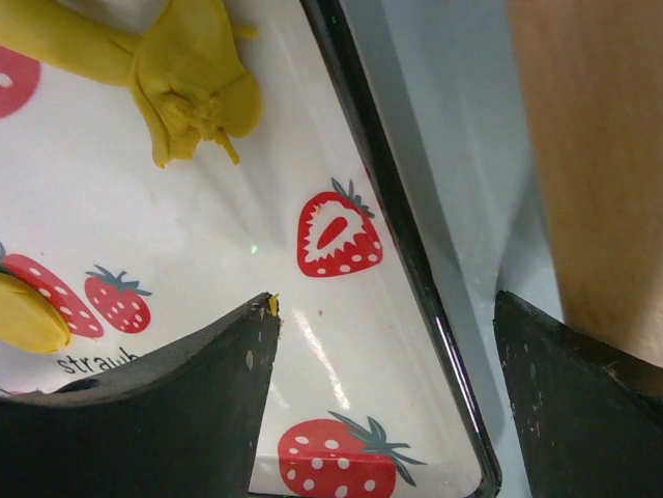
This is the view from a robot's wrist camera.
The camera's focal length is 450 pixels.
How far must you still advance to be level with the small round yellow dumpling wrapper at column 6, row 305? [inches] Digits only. 1.2
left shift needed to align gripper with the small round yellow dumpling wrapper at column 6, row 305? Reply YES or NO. YES.
